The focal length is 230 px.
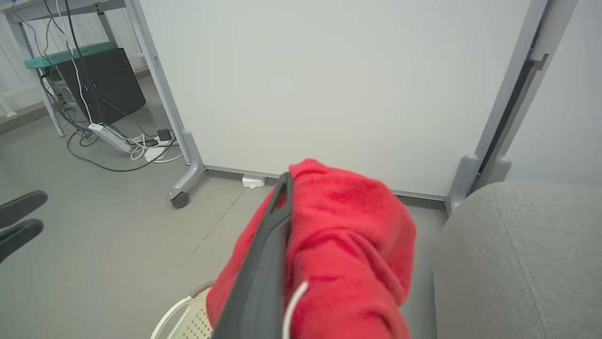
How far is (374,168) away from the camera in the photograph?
72.7cm

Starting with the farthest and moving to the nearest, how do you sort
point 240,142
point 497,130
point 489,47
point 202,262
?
point 240,142, point 202,262, point 497,130, point 489,47

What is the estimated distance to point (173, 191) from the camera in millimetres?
849

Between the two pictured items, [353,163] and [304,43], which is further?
[353,163]

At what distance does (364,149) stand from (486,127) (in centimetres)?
30.7

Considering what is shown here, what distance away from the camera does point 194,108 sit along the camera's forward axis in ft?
2.63

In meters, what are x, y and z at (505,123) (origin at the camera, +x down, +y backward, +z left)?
(-0.110, -0.548, -0.512)

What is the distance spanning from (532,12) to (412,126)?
32.1cm

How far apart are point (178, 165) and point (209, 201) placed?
0.36m

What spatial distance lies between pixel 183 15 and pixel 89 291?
81.7 centimetres

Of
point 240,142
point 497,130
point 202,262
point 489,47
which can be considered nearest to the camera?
point 489,47

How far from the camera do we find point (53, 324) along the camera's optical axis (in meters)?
0.54

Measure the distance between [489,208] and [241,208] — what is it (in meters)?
0.72

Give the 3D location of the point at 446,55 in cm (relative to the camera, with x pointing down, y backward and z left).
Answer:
(-25.2, -50.2, -33.1)

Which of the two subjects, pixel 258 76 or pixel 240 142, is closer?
pixel 258 76

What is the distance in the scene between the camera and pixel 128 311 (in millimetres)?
564

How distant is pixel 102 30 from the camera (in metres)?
1.69

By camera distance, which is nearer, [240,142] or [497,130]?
[497,130]

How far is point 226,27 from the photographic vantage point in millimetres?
608

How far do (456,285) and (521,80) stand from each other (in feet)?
1.55

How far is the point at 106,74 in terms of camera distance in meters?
1.58

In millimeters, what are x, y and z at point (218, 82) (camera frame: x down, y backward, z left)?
(-265, -713, 253)

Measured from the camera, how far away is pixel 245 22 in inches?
23.11
